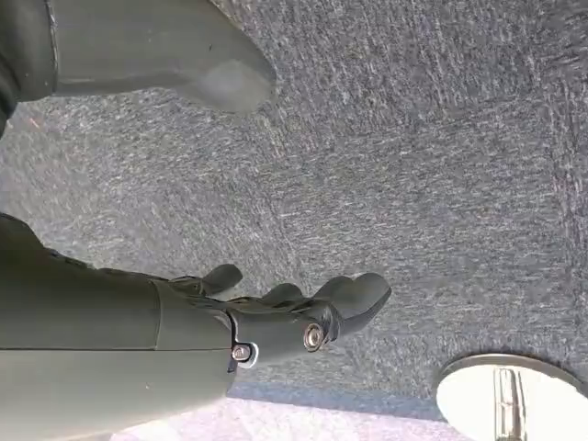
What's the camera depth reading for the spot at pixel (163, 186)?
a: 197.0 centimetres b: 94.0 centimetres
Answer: b
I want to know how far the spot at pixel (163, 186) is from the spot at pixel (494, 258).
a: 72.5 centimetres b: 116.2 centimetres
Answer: a
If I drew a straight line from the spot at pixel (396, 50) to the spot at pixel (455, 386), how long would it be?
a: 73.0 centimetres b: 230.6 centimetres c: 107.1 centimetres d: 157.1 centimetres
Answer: a
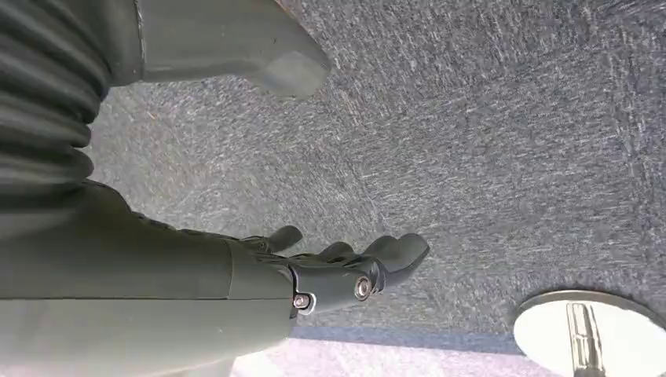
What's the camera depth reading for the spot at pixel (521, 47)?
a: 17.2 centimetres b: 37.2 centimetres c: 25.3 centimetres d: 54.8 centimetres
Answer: d
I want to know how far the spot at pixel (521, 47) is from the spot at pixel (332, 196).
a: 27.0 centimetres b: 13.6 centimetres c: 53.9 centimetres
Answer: c
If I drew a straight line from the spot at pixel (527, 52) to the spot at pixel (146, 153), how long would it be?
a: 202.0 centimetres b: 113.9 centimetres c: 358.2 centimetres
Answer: b
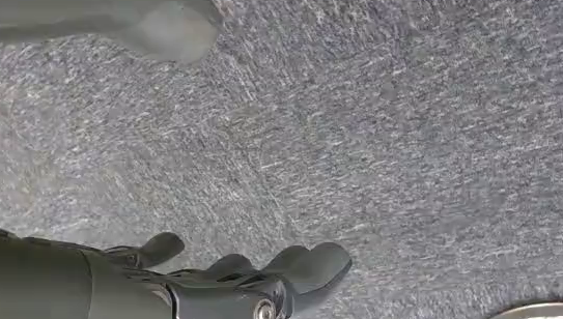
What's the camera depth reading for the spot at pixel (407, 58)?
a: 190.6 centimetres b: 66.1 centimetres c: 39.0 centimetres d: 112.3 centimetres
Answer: b
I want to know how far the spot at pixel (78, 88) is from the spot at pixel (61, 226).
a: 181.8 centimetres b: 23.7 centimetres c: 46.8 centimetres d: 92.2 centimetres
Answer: c
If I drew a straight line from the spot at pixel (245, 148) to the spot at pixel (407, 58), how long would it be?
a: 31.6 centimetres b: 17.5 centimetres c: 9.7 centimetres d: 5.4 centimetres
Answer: a
